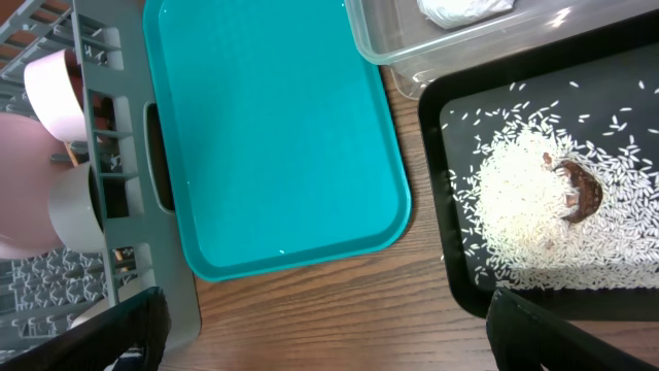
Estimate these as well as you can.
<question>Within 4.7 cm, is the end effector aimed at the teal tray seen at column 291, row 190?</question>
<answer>No.</answer>
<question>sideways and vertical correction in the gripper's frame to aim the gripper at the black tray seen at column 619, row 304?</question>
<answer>Right: 20.4 cm; down: 10.1 cm.</answer>
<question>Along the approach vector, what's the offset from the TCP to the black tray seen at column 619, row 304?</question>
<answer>10.5 cm.</answer>
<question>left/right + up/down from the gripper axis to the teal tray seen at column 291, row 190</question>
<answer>Left: 4.0 cm; down: 8.9 cm.</answer>
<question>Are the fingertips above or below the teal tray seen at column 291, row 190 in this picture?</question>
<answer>Below.</answer>
